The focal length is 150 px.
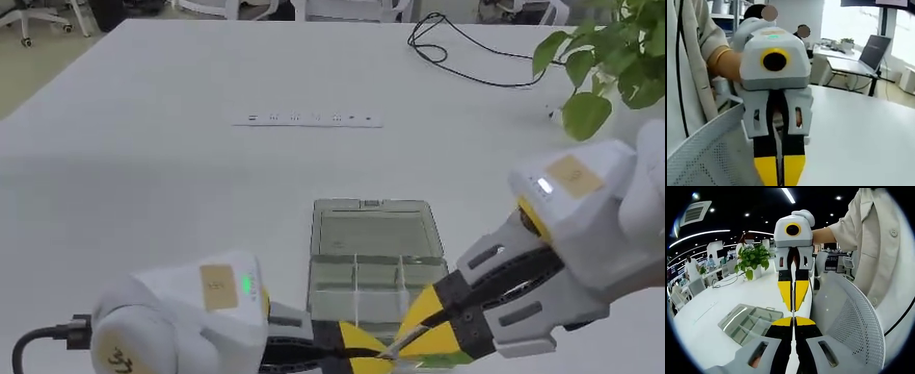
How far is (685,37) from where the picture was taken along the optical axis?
199 mm

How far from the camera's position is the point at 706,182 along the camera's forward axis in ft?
0.535

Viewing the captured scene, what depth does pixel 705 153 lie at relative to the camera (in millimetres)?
176

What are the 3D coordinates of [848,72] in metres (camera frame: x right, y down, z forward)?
(0.301, -0.119, 0.783)

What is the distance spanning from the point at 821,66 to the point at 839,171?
2538 millimetres

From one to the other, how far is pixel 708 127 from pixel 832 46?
3.054 m

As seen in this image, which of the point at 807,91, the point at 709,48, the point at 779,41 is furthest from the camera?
the point at 709,48

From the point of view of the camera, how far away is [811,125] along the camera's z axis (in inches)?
18.13

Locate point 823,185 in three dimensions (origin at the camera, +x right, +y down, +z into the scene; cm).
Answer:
(6.9, 18.3, 26.6)

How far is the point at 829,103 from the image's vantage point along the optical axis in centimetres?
61.9

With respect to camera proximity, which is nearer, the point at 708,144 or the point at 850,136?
the point at 708,144

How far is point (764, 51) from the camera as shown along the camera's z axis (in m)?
0.142

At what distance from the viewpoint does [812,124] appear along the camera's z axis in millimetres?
470

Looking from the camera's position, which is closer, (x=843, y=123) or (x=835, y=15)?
(x=843, y=123)

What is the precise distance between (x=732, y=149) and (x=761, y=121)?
0.108m

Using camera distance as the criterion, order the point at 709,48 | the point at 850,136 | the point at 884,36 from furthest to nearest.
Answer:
1. the point at 884,36
2. the point at 850,136
3. the point at 709,48

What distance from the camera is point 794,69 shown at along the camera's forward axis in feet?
0.523

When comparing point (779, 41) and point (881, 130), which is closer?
point (779, 41)

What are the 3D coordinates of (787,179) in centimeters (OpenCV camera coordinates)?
(-0.3, 7.5, 11.9)

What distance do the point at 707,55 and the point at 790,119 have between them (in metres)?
0.279

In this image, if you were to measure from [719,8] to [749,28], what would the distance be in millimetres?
1915

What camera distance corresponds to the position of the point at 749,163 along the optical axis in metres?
0.237

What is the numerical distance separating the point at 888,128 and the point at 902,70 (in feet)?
15.476
